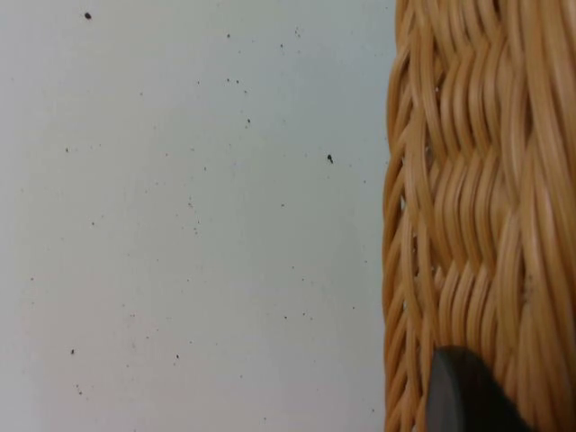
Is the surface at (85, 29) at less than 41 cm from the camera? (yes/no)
yes
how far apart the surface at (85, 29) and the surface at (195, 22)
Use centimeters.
4 cm
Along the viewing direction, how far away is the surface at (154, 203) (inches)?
8 in
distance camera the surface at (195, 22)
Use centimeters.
23 cm
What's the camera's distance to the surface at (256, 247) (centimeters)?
23 cm
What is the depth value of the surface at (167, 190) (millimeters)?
218 mm
